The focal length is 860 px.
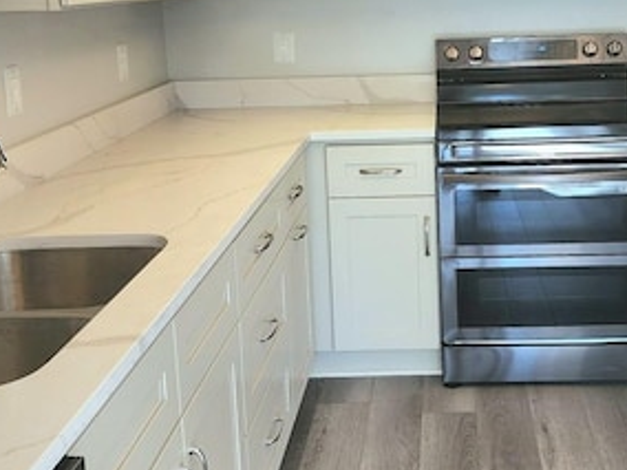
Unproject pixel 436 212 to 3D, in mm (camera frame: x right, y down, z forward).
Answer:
(415, -74, 2892)

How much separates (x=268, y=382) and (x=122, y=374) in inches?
41.4

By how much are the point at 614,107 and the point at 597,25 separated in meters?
0.40

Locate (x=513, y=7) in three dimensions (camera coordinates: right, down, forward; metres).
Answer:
(0.78, -0.89, 3.24)

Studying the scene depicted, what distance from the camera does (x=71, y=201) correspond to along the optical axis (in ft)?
6.94

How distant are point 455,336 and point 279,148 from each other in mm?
910

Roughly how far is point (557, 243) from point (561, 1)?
1029 millimetres

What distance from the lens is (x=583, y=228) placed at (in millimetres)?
2794

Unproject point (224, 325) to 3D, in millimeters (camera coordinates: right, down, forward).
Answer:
(-177, 181, 1847)

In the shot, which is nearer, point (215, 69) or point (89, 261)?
point (89, 261)

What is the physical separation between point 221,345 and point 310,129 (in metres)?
1.24

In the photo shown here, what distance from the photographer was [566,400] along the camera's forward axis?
2872 mm

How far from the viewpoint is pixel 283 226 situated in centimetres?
252

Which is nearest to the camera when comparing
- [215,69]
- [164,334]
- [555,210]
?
[164,334]

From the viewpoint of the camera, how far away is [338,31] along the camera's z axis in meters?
3.40

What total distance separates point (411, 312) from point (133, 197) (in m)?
1.23

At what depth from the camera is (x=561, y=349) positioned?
291 centimetres

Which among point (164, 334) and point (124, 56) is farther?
point (124, 56)

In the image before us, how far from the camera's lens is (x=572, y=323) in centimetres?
289

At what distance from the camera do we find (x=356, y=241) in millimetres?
2969

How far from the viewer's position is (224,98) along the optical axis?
11.5ft

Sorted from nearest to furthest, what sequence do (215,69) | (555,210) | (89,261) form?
(89,261) → (555,210) → (215,69)

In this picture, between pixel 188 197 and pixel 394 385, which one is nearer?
pixel 188 197
